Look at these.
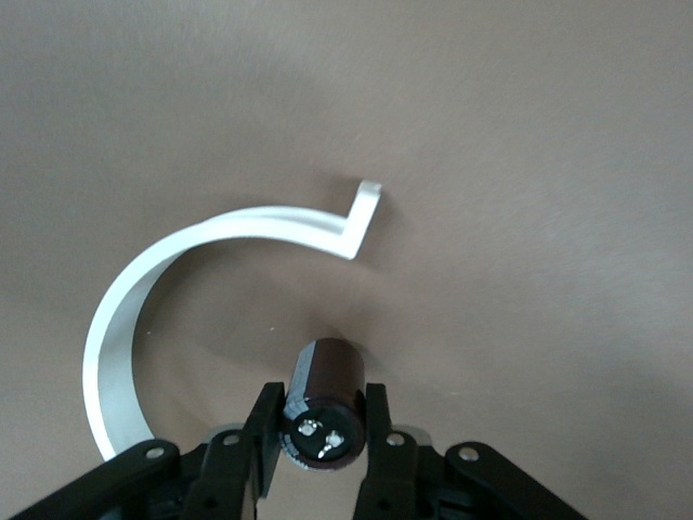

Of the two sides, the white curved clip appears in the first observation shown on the left.
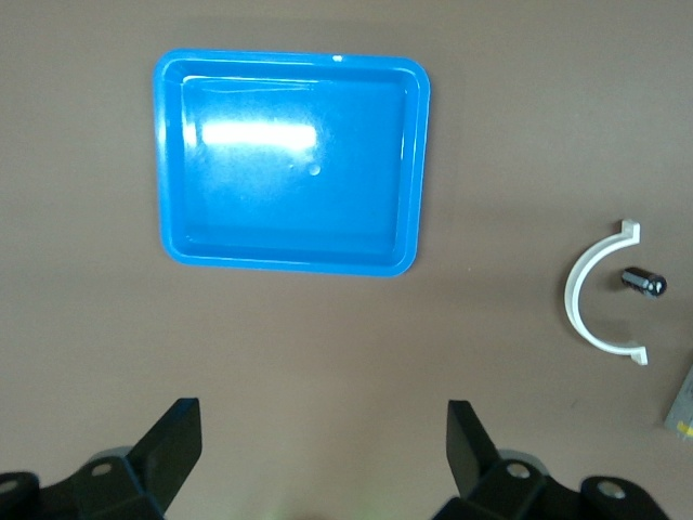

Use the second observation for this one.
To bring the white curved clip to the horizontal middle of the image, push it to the left.
